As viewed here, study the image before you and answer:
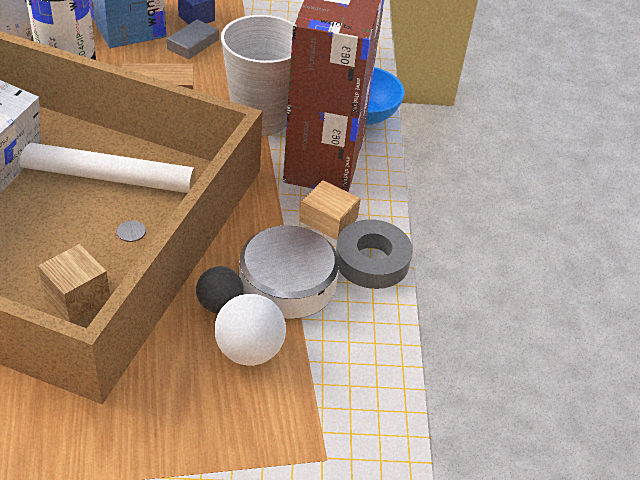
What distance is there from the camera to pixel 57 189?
2.738ft

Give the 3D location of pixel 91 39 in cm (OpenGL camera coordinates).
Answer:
(-23.6, 20.7, -91.4)

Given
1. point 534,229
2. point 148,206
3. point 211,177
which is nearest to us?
point 211,177

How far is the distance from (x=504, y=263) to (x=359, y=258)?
1408mm

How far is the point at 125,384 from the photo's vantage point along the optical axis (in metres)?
0.69

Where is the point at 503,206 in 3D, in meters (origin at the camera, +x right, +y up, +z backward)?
(0.471, 0.086, -2.269)

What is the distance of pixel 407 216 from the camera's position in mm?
851

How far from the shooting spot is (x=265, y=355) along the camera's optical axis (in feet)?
2.25

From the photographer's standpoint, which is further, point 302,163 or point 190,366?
point 302,163

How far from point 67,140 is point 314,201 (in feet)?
0.87

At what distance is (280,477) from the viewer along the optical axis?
25.49 inches

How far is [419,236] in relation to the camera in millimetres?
2169

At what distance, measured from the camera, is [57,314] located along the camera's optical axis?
0.73m

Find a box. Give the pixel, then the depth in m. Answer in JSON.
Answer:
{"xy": [329, 90], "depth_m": 0.781}

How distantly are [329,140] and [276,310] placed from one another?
199 millimetres

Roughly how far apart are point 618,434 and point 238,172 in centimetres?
129.6

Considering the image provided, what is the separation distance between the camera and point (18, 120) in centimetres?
80.1

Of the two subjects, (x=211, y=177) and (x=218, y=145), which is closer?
(x=211, y=177)
